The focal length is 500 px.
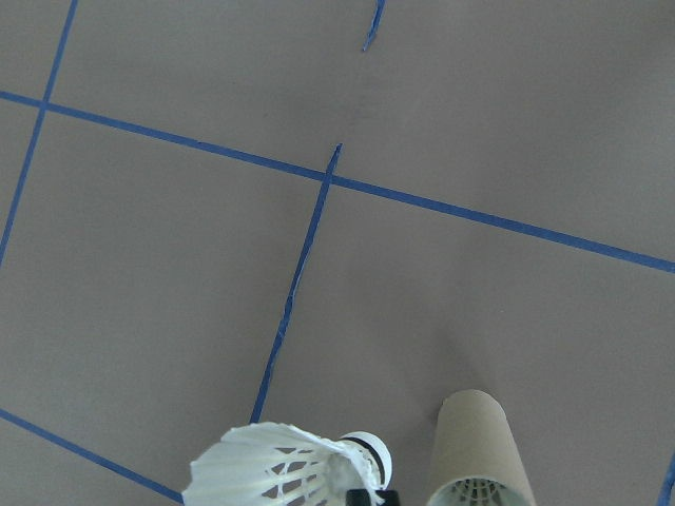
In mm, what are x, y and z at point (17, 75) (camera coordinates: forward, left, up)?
(630, 407, 238)

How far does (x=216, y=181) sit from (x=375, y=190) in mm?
183

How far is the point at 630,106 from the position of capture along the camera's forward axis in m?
0.468

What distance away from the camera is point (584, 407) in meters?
0.461

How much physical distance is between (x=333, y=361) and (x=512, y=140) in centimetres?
28.6

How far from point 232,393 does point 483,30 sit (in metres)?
0.463

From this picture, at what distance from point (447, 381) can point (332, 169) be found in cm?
24.9

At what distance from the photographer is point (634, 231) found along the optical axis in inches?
18.13

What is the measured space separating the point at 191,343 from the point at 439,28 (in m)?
0.430

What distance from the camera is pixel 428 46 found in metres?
0.515

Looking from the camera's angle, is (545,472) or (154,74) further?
(154,74)

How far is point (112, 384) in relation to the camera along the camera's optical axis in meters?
0.578

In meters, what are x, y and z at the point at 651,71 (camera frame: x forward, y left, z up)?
(0.465, -0.295, 0.180)

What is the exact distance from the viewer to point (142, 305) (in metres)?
0.575

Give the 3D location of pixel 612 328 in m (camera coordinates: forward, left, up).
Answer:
(0.460, -0.255, -0.061)

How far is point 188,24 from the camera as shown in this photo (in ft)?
1.905

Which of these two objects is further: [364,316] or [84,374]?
[84,374]

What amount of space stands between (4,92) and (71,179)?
6.17 inches

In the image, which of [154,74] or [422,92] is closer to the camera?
[422,92]

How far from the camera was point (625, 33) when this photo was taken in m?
0.472

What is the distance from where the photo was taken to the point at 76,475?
1.909 feet
